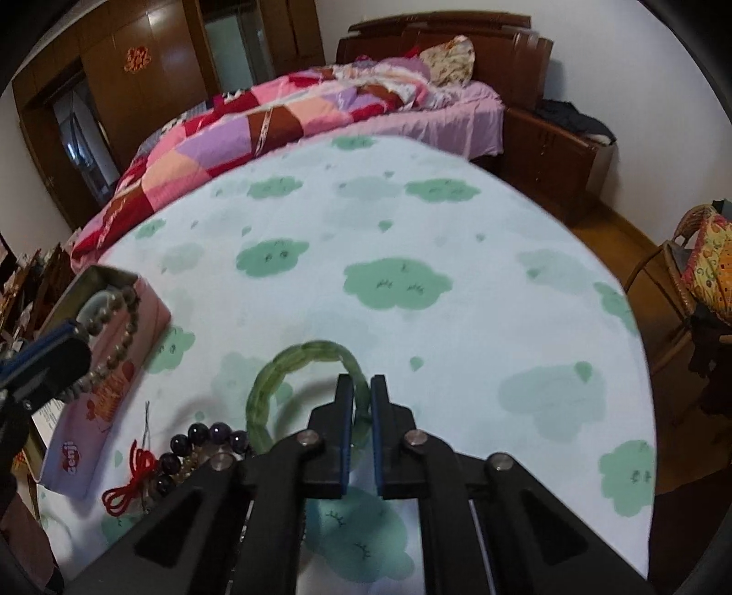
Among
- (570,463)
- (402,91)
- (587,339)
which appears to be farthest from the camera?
(402,91)

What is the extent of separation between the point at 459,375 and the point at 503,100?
1.616 meters

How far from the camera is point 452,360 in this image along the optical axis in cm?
14.7

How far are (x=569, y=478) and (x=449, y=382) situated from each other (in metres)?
0.088

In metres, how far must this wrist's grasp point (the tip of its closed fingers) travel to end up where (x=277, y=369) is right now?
0.041

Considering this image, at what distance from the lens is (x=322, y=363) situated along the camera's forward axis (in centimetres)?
16.0

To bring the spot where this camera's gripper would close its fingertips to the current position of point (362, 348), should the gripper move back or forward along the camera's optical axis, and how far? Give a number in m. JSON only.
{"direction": "forward", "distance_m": 0.032}

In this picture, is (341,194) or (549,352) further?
(341,194)

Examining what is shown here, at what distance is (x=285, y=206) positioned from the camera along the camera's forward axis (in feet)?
0.862

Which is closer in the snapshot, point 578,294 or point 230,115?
point 578,294

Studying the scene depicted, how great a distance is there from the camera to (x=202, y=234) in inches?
10.40

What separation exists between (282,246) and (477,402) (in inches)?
7.40

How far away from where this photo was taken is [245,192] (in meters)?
0.298

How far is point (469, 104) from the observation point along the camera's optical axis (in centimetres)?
97.6

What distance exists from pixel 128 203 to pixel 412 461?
1.001 m

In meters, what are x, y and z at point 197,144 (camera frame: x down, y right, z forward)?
(-0.544, -0.518, 0.678)

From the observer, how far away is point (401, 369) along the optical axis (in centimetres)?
15.0

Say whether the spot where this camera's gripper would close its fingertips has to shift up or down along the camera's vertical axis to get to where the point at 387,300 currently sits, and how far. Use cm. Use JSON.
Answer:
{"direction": "up", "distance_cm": 4.4}

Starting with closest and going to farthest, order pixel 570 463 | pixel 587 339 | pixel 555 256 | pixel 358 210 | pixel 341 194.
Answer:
pixel 570 463, pixel 587 339, pixel 555 256, pixel 358 210, pixel 341 194

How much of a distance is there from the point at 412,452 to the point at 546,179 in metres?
1.485

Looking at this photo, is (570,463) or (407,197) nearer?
(570,463)

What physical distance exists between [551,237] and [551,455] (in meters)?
0.170

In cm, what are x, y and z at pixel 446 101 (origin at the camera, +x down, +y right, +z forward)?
(-94.5, 40.0, 94.6)

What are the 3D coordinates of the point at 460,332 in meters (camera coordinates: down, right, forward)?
(0.012, 0.060, 0.156)

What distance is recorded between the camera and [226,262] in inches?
9.01

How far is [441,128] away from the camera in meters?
0.932

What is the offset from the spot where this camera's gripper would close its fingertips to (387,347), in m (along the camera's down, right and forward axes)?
(-0.017, 0.016, 0.030)
